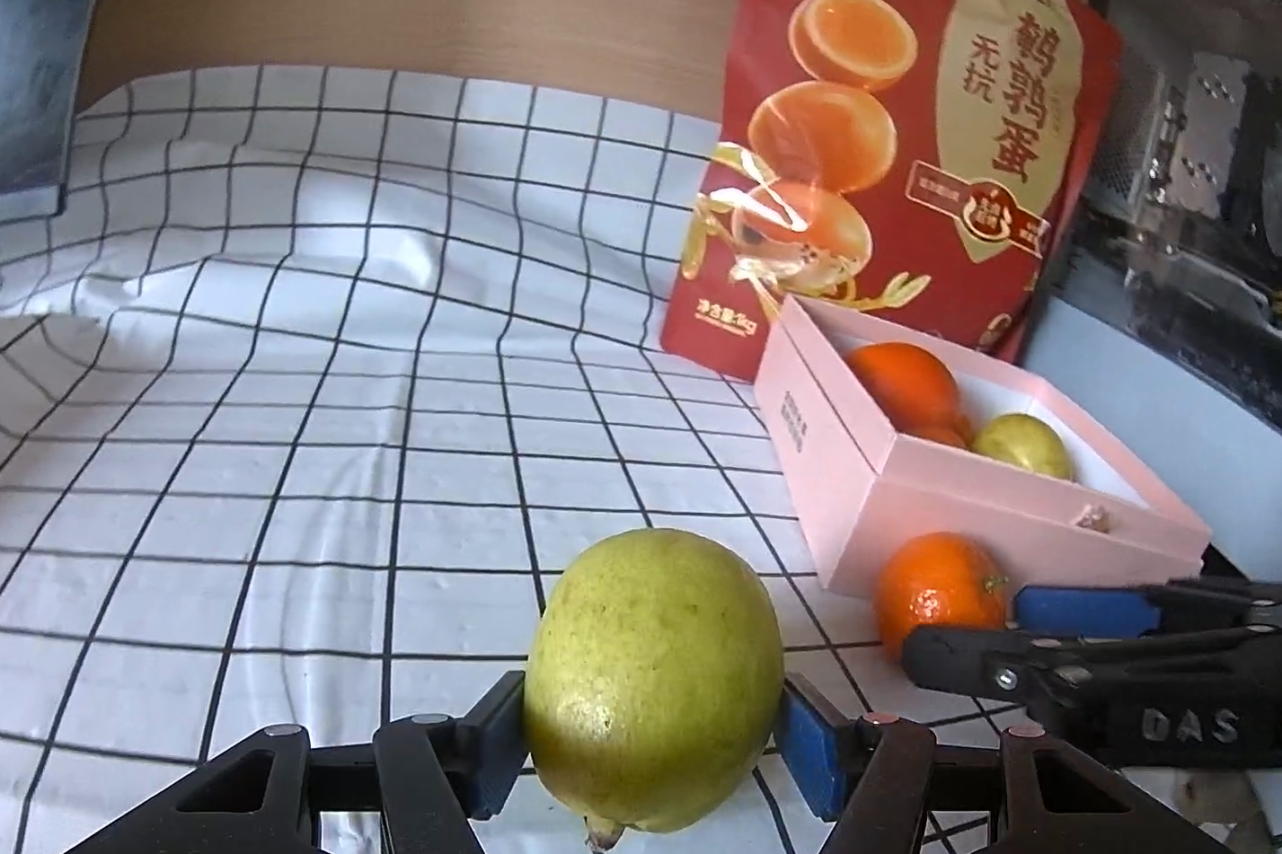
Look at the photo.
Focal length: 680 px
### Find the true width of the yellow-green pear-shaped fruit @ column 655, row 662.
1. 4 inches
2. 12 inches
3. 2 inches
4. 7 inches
3

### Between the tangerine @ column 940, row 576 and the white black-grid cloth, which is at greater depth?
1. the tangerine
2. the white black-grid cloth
2

